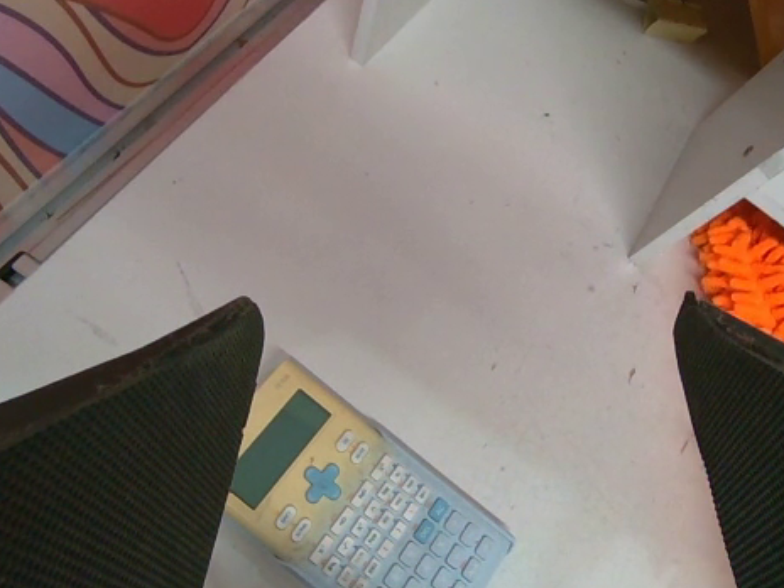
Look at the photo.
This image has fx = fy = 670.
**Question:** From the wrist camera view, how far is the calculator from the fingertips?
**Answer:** 9.4 inches

